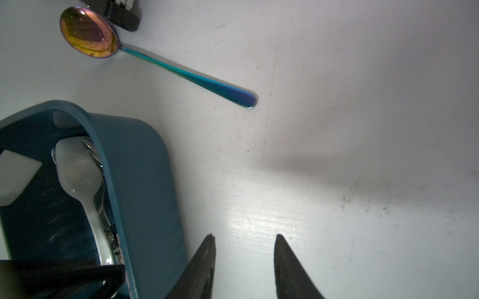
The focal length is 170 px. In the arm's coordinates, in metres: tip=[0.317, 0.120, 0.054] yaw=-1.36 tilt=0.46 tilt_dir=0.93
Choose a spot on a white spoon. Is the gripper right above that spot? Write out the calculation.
White spoon: pixel (80, 177)
Going straight down, the gripper lands at: (258, 206)
Error right in the image ≈ -0.186 m
Error up in the image ≈ 0.011 m
Image right, in the arm's axes = (cos(yaw), sin(yaw)) = (cos(-1.36), sin(-1.36)) = (0.209, -0.978)
Image up, in the arm's axes = (-sin(yaw), cos(yaw)) = (0.978, 0.209)
Move = error right × image right + error up × image up = -0.186 × (0.209, -0.978) + 0.011 × (0.978, 0.209) = (-0.028, 0.184) m
Goal = tip + move = (0.317, 0.120) + (-0.028, 0.184) = (0.289, 0.304) m
Length of the move = √((-0.028)² + 0.184²) = 0.186 m
Lined up (within 0.02 m)? 0.186 ≥ 0.02, so no
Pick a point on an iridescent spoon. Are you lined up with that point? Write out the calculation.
Iridescent spoon: pixel (90, 34)
Going straight down, the gripper lands at: (258, 206)
Error right in the image ≈ -0.161 m
Error up in the image ≈ 0.141 m
Image right, in the arm's axes = (cos(yaw), sin(yaw)) = (cos(-1.36), sin(-1.36)) = (0.209, -0.978)
Image up, in the arm's axes = (-sin(yaw), cos(yaw)) = (0.978, 0.209)
Move = error right × image right + error up × image up = -0.161 × (0.209, -0.978) + 0.141 × (0.978, 0.209) = (0.104, 0.187) m
Goal = tip + move = (0.317, 0.120) + (0.104, 0.187) = (0.421, 0.307) m
Length of the move = √(0.104² + 0.187²) = 0.214 m
Lined up (within 0.02 m)? 0.214 ≥ 0.02, so no
